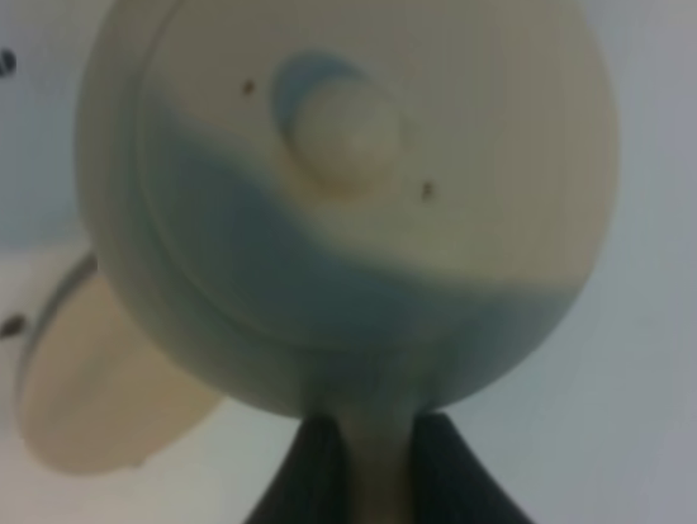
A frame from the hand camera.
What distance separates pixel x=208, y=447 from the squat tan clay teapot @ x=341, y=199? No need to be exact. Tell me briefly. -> ~25 centimeters
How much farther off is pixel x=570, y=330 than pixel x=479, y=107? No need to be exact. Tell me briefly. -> The gap is 29 centimeters.
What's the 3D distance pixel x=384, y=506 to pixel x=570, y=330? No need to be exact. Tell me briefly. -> Somewhere around 35 centimeters.
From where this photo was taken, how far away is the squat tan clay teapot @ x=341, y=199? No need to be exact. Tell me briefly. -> The squat tan clay teapot @ x=341, y=199 sits about 15 centimeters away.
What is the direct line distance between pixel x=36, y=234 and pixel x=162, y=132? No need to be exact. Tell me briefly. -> Close to 9 centimeters.
